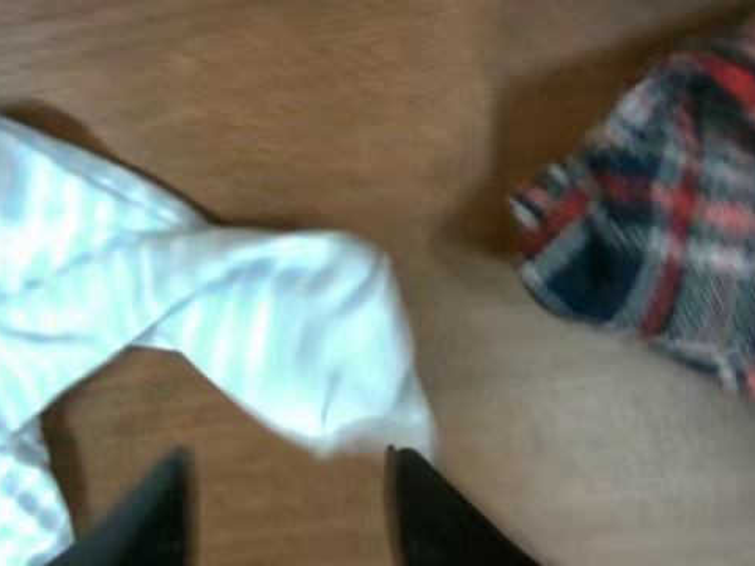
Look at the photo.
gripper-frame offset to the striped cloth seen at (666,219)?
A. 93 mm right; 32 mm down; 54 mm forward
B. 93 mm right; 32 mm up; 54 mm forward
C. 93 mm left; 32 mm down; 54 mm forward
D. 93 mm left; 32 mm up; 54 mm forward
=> B
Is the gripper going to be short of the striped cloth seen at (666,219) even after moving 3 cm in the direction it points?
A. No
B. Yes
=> B
